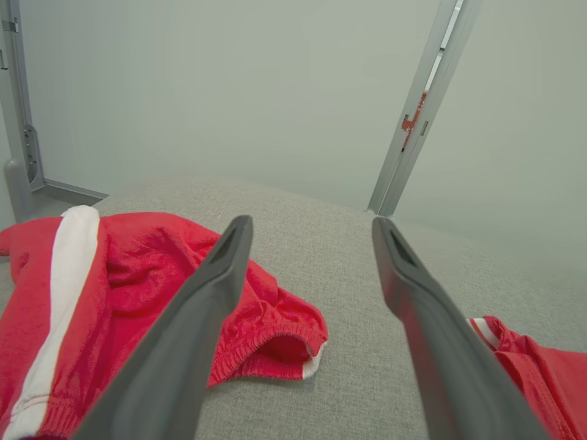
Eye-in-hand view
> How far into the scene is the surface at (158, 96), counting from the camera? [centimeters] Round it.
75 cm.
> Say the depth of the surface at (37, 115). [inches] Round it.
32 in.
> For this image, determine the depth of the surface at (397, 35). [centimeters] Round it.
62 cm.
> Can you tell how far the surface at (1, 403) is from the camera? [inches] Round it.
6 in.
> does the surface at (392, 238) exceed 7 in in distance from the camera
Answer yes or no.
No.
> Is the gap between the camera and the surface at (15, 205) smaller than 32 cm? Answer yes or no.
No.
